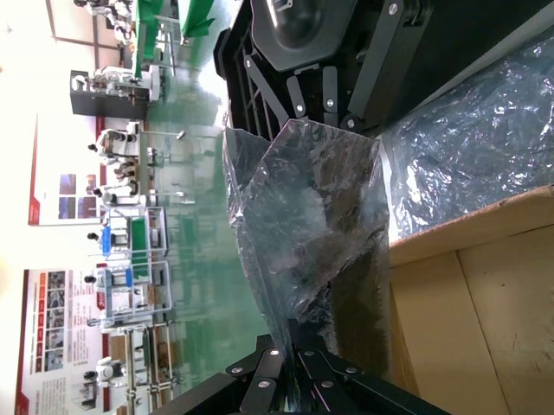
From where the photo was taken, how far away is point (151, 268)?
6.075m

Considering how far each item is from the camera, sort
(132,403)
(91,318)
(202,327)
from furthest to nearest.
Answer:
(91,318) > (132,403) > (202,327)

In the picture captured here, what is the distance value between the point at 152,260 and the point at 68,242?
70.88 inches

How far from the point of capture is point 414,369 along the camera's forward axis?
0.470 meters

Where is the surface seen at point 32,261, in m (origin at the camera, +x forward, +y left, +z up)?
(6.225, 4.488, -1.033)

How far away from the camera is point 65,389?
598.6 centimetres

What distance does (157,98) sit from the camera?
6.324 meters

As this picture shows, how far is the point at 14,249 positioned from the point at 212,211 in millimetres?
4731

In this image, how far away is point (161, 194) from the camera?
262.91 inches

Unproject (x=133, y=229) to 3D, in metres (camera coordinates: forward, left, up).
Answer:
(6.046, 2.515, -0.423)

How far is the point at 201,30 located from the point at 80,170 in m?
5.950

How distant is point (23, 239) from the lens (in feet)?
20.529

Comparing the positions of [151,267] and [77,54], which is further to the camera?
[77,54]

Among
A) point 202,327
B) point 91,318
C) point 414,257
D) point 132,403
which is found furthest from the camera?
point 91,318

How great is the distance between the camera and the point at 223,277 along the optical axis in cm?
361.3

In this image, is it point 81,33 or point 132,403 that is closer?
point 132,403

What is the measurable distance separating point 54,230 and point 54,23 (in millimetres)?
3911

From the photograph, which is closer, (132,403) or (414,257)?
(414,257)

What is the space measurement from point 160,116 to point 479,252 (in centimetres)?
692.2

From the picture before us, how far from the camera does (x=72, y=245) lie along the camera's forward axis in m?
6.434

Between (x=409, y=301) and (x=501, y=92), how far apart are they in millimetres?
287

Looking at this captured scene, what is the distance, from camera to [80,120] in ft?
22.278

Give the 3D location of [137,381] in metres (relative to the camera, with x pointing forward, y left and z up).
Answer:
(5.518, 2.255, -2.888)
